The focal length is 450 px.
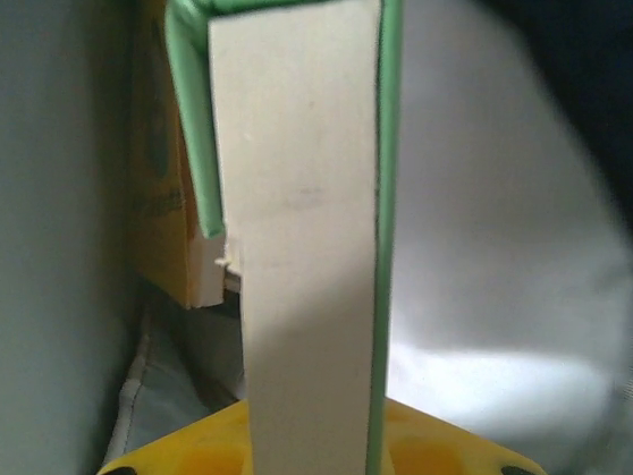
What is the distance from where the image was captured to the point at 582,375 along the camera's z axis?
0.599 ft

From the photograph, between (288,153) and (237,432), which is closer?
(288,153)

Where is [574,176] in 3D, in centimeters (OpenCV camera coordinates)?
(10.6, -2.5, 18.6)

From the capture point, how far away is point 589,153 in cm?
18.2

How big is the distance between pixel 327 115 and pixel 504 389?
7.95 inches

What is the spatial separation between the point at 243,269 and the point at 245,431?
3.7 cm

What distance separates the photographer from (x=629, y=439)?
0.169 m

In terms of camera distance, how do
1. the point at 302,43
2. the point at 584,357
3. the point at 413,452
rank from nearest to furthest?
the point at 302,43 < the point at 413,452 < the point at 584,357

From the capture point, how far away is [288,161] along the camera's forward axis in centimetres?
4.7

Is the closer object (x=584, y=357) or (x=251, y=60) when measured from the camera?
(x=251, y=60)

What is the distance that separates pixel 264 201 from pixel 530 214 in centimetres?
18.1

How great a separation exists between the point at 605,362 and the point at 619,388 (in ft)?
0.034

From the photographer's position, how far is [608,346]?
0.175 metres

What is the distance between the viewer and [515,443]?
20.4 cm

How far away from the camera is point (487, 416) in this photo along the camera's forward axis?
0.705ft

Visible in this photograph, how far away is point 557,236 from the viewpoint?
7.49 inches

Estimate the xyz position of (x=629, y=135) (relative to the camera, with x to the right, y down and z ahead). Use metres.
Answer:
(0.117, -0.038, 0.171)

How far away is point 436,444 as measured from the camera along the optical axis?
0.068 metres

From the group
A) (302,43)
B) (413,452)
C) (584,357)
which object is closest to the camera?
(302,43)

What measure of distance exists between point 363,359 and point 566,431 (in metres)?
0.184

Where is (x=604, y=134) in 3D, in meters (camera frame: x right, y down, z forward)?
(0.113, -0.040, 0.178)

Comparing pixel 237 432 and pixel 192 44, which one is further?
pixel 237 432

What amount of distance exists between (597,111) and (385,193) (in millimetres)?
175
